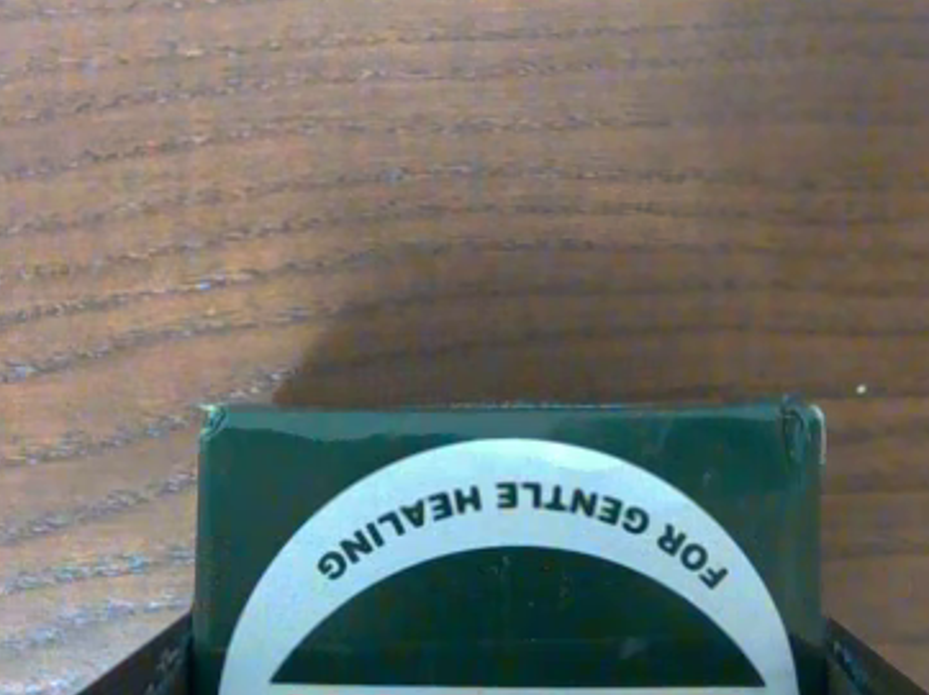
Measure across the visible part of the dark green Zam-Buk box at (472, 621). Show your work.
Physical span ≈ 6.0 cm
Endpoints: (193, 621), (822, 621)
Span in pixels = 822 − 193 = 629 px
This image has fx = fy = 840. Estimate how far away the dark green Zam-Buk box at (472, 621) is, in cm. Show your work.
Depth = focal length × physical span ÷ span in pixels = 840 × 6.0 ÷ 629 = 8.0 cm
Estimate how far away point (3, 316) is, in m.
0.107
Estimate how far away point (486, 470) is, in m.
0.080
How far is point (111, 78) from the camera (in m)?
0.110
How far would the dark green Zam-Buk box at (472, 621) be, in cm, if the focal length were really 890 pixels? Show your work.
Depth = focal length × physical span ÷ span in pixels = 890 × 6.0 ÷ 629 = 8.5 cm
